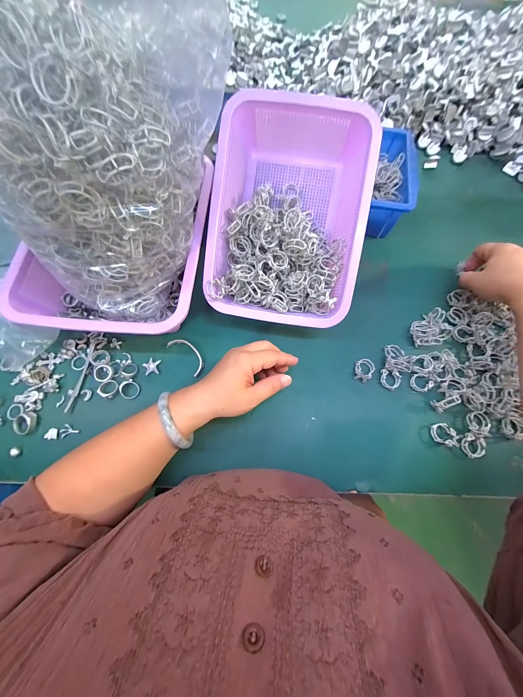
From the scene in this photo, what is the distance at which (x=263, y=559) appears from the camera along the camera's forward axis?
7.42 inches

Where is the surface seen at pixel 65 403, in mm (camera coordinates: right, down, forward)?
(-257, 72, 336)

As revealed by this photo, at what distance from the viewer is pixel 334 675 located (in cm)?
13.9

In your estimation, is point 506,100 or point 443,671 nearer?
point 443,671

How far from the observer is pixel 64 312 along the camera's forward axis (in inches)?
14.20

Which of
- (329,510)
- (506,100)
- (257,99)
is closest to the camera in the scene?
(329,510)

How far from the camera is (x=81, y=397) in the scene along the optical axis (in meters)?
0.34

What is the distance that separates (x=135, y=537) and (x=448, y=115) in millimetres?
823

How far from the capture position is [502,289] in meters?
0.31

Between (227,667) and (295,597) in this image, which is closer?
(227,667)

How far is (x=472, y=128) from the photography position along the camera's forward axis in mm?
503

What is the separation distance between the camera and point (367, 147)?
1.021 feet

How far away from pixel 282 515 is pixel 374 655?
0.09 metres

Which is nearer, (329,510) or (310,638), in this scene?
(310,638)

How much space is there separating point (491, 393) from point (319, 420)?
22.7 centimetres

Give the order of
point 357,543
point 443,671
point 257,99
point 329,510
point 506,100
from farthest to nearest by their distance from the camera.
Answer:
point 506,100
point 257,99
point 329,510
point 357,543
point 443,671

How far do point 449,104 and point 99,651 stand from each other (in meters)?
0.86

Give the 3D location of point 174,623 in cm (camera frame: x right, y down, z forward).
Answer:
(-5.2, 16.4, 15.3)

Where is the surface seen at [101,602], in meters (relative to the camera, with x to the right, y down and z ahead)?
(-0.099, 0.157, 0.158)

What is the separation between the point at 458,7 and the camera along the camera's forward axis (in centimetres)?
57.8

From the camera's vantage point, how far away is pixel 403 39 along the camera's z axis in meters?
0.50

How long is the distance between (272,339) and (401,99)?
0.54m

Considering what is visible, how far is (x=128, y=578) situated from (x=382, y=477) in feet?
0.93
